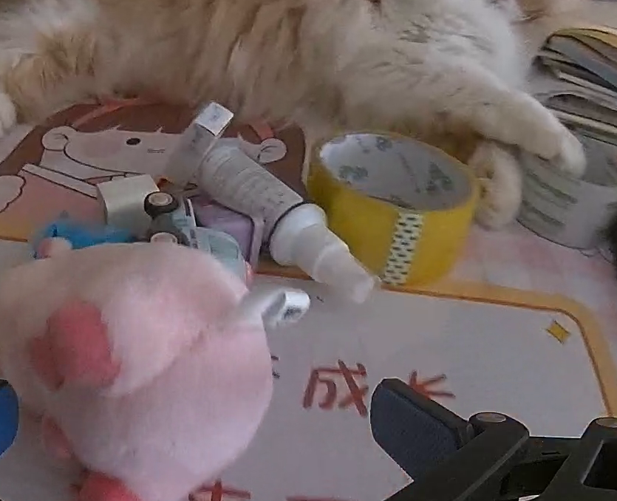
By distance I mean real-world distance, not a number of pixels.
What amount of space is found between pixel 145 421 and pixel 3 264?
6.75 inches

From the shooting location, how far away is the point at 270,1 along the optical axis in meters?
0.361

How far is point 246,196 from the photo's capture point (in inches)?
10.41

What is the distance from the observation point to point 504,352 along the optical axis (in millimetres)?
241

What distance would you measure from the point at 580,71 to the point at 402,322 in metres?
0.273

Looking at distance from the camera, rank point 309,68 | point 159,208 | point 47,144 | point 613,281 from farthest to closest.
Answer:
point 309,68 > point 47,144 > point 613,281 > point 159,208

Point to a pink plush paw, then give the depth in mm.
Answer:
[139,375], 112 mm

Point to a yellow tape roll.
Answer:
(394, 205)

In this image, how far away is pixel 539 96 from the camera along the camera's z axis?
1.231ft

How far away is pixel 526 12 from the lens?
1.280 feet

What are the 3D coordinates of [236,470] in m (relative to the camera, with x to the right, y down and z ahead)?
(-0.022, 0.076, 0.179)

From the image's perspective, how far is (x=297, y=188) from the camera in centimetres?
32.6

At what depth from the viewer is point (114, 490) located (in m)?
0.121

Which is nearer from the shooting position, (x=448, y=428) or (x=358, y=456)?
(x=448, y=428)

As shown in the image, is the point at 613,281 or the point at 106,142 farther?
the point at 106,142

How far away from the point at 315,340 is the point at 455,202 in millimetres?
112

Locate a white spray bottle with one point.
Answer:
(287, 213)

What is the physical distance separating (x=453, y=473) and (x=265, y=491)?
115 millimetres

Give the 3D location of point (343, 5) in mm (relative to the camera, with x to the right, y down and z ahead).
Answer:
(30, -170, 361)

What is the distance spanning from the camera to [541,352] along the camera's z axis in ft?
0.798
